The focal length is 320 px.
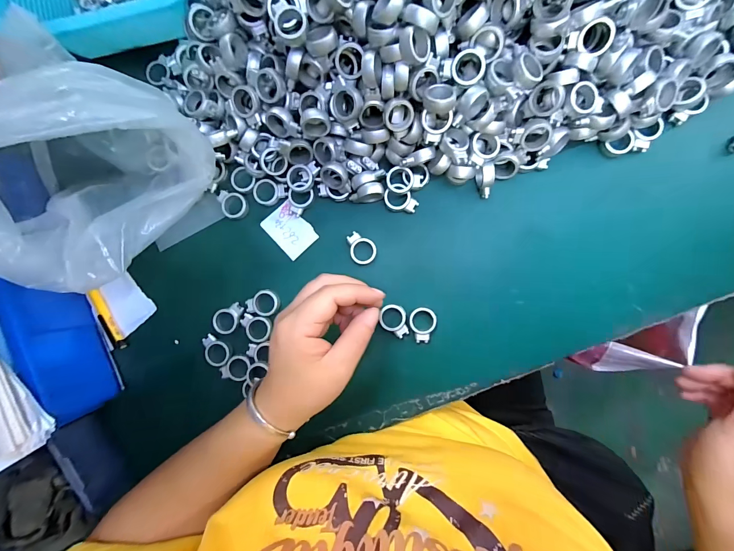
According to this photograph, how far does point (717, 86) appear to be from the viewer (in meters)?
0.287

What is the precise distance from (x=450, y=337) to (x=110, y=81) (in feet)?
1.129

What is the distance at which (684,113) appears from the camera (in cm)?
29.7

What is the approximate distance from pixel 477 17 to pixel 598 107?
0.414 ft

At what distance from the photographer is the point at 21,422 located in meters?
0.251

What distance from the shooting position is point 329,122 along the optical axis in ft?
0.954

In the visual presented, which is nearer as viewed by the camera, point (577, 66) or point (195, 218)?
point (577, 66)

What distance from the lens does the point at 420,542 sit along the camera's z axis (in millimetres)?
176

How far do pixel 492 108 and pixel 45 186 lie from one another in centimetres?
43.6

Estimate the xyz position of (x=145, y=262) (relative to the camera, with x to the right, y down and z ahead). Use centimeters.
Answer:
(-23.3, -1.4, 34.0)

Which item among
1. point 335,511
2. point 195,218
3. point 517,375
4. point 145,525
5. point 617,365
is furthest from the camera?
point 617,365

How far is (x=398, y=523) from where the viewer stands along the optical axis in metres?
0.188

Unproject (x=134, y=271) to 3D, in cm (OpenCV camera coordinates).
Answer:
(-24.4, -0.4, 34.0)

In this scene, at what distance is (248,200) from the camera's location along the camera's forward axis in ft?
1.092

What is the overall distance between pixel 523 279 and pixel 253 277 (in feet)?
0.900

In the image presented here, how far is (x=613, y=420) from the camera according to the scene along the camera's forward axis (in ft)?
2.949

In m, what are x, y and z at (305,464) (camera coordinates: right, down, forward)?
(-0.045, 0.140, 0.241)

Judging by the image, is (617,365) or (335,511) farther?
(617,365)

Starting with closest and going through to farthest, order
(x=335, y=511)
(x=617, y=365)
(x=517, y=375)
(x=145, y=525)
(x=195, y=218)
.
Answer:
1. (x=335, y=511)
2. (x=145, y=525)
3. (x=517, y=375)
4. (x=195, y=218)
5. (x=617, y=365)

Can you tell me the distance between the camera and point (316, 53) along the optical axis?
267 millimetres

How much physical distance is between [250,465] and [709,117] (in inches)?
19.64

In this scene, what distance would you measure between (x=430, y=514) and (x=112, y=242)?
0.317 metres
